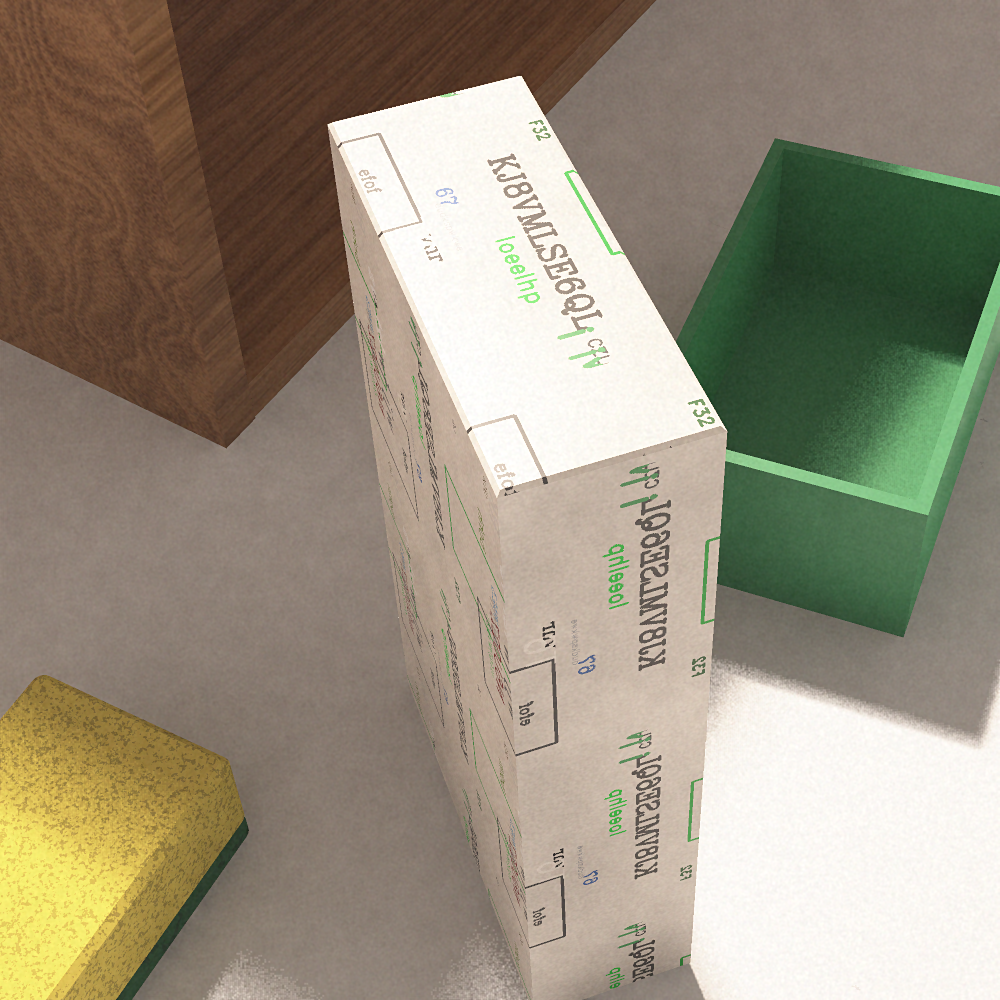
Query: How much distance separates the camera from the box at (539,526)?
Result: Roughly 28.8 cm.
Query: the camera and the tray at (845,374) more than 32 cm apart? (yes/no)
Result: Yes.
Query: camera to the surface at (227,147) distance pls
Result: Roughly 59.6 cm.
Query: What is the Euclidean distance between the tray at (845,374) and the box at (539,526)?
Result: Roughly 26.5 cm.
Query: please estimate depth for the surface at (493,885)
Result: Roughly 42.0 cm.
